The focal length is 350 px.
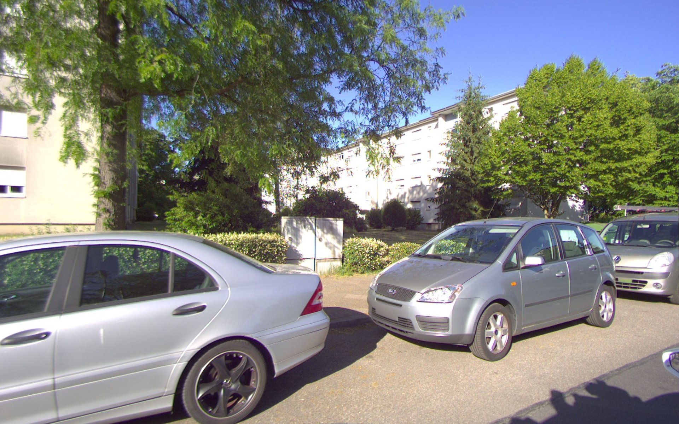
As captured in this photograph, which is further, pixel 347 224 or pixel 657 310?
pixel 347 224

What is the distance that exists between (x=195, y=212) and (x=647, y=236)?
16168mm

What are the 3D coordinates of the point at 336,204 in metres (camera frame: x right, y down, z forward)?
(-0.46, -0.87, 29.90)

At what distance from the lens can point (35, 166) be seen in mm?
16950

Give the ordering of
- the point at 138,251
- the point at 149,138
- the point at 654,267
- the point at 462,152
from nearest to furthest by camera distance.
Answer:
1. the point at 138,251
2. the point at 654,267
3. the point at 149,138
4. the point at 462,152

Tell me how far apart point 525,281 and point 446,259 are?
971 mm

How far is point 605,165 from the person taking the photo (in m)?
17.3

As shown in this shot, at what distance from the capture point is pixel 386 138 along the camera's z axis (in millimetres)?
11198

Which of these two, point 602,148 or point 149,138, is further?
point 602,148

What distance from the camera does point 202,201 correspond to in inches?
614

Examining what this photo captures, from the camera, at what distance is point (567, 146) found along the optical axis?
17729 millimetres

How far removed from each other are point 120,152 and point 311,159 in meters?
5.63

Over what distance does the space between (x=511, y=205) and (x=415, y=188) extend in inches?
481

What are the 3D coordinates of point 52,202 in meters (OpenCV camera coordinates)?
(-14.36, -0.59, 17.29)

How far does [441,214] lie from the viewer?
29.1 m

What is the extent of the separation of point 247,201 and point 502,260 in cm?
1420

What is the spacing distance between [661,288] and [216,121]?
29.0 ft

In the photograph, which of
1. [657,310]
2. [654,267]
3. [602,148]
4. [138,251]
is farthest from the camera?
[602,148]

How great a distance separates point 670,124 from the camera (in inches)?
938

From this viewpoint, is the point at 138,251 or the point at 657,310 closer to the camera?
the point at 138,251

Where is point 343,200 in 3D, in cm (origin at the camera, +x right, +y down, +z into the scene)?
(12, -112, 2956)

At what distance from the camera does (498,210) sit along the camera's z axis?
2646cm

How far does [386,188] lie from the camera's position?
4528 centimetres
